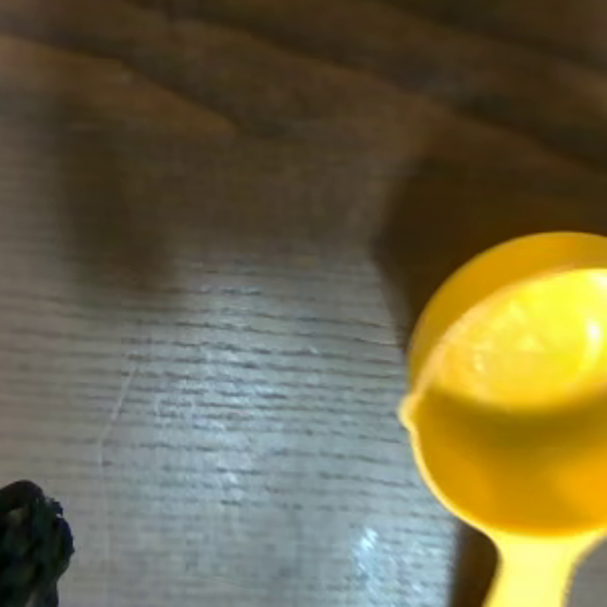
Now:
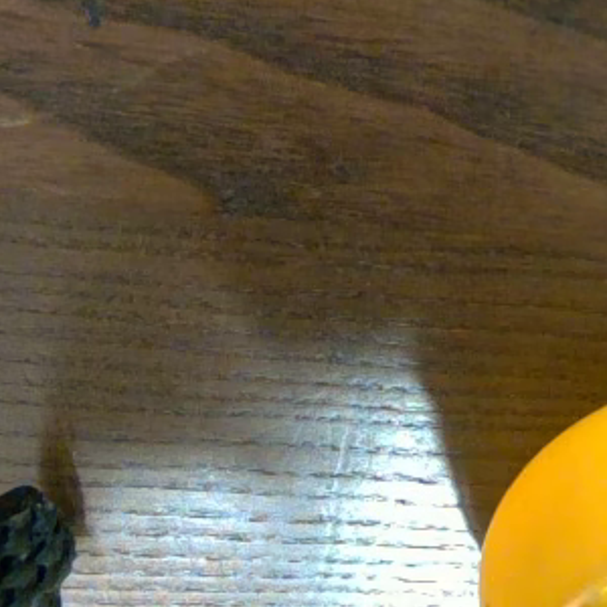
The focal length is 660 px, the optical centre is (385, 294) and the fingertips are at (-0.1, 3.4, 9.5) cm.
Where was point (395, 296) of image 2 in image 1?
[352, 194]
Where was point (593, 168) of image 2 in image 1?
[475, 112]
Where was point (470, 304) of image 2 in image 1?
[400, 200]
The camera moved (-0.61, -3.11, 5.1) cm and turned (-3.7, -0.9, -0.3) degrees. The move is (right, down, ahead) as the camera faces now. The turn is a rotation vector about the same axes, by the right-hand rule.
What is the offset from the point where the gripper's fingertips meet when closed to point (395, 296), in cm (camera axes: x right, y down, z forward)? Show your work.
Match in image 1: (352, 194)
Lens distortion: small
Corrected for the turn = (352, 194) rotated by (3.7, 0.9, 0.3) degrees = (363, 150)
Shift in y = 150 - 296 = -146 px
Pixels from centre = 150 - 294 = -144 px
Depth = (focal length × move down - pixels from centre × move ahead) / shift = (660 × (-3.11) - (-144) × 5.1) / (-146) = (-2052.6 - (-734.4)) / (-146) = -1318.2 / (-146) = 9.0 cm
Right of the camera = (x - centre x) × depth / focal length = (395 - 385) × 9.0 / 660 = 0.1 cm
Down from the camera = (y - centre y) × depth / focal length = (296 - 294) × 9.0 / 660 = 0.0 cm
Offset = (right, down, depth) - fingertips = (0.1, 0.0, 9.0) - (-0.1, 3.4, 9.5) = (0.2, -3.4, -0.5) cm
Is that point where the fingertips would close? no
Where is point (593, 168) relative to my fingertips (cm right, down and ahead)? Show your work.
Match in image 1: (475, 112)
Lens distortion: small
Corrected for the turn = (475, 112) rotated by (3.7, 0.9, 0.3) degrees = (489, 65)
Shift in x = 489 - 593 = -104 px
Pixels from centre = 489 - 385 = 104 px
Depth = (focal length × move right - pixels from centre × move ahead) / shift = (660 × (-0.61) - 104 × 5.1) / (-104) = (-402.6 - 530.4) / (-104) = -933 / (-104) = 9.0 cm
Right of the camera = (x - centre x) × depth / focal length = (593 - 385) × 9.0 / 660 = 2.8 cm
Down from the camera = (y - centre y) × depth / focal length = (168 - 294) × 9.0 / 660 = -1.7 cm
Offset = (right, down, depth) - fingertips = (2.8, -1.7, 9.0) - (-0.1, 3.4, 9.5) = (2.9, -5.1, -0.5) cm
Is that point where the fingertips would close? no
